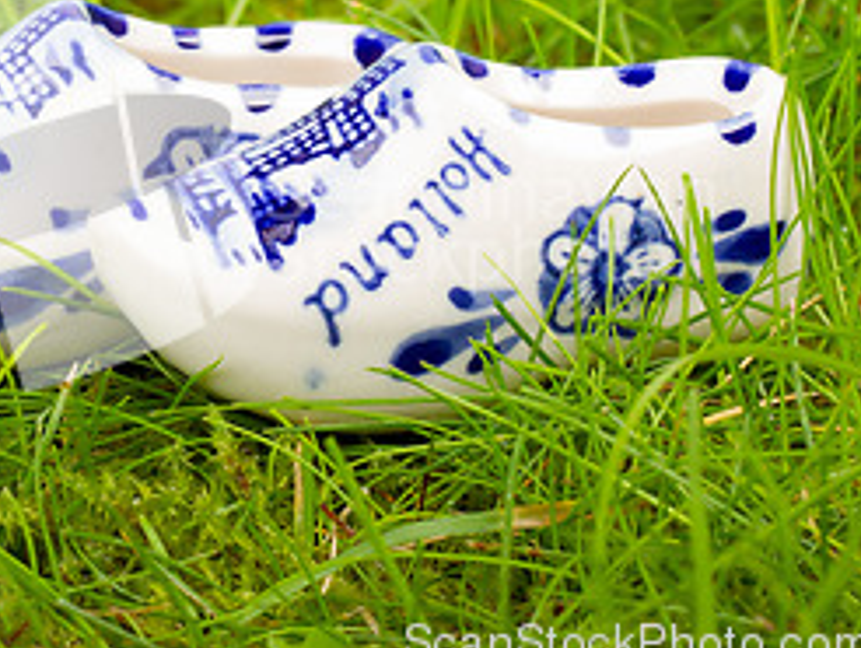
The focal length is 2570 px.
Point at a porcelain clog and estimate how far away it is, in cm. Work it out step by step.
Pixel: (463, 229)
Opposite edges: (113, 292), (799, 159)
Apparent span = √((799 - 113)² + (292 - 159)²) = 699 px
Actual span ≈ 8.5 cm
Depth = focal length · actual span / apparent span = 2570 · 8.5 / 699 = 31.3 cm
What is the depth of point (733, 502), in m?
0.293
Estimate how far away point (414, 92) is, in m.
0.313
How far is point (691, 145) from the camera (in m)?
0.316
